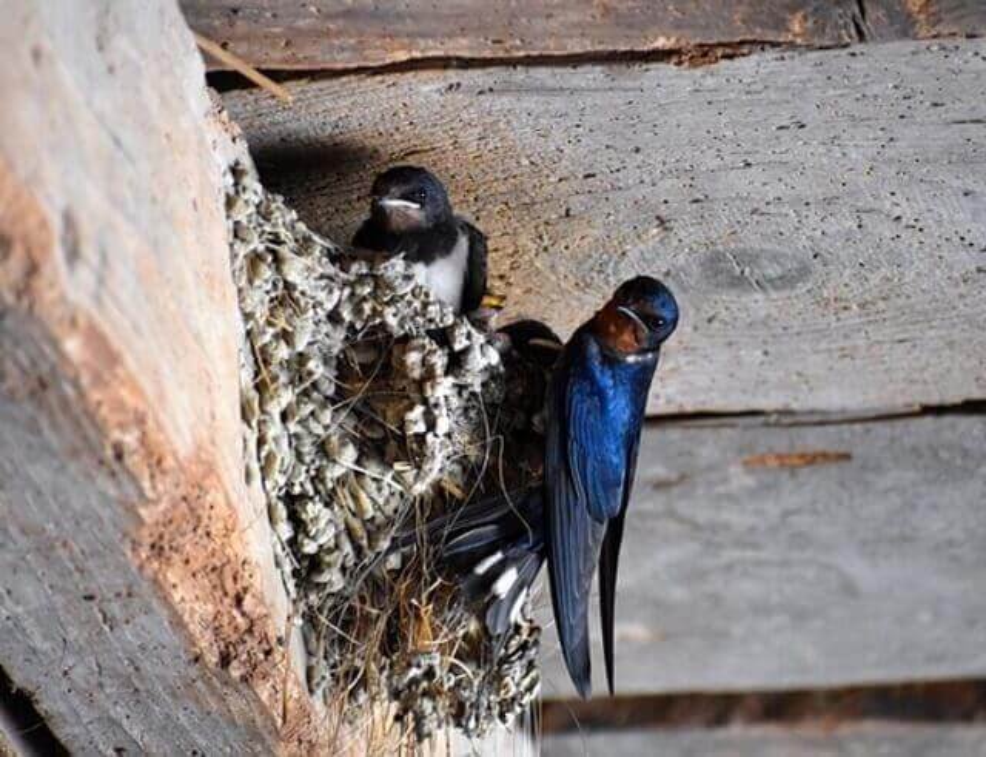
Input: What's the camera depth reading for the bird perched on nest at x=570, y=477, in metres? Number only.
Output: 0.901
